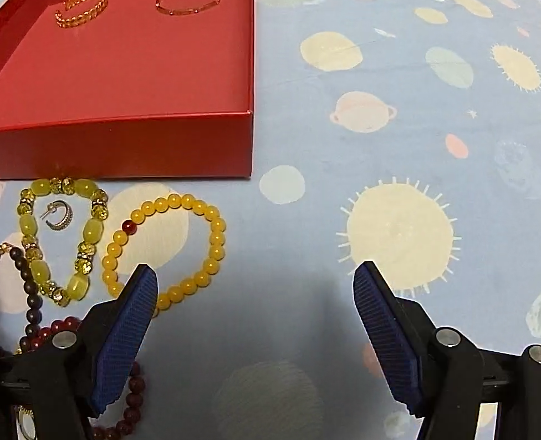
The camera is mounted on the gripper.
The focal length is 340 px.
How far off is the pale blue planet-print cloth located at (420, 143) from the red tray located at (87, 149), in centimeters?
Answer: roughly 19 cm
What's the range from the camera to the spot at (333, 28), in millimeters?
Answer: roughly 244 mm
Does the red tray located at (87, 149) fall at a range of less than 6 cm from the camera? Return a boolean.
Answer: false
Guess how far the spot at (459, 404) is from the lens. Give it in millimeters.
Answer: roughly 57 mm
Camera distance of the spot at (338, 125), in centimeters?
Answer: roughly 20 cm
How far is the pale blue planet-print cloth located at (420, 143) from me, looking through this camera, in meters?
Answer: roughly 0.20 m
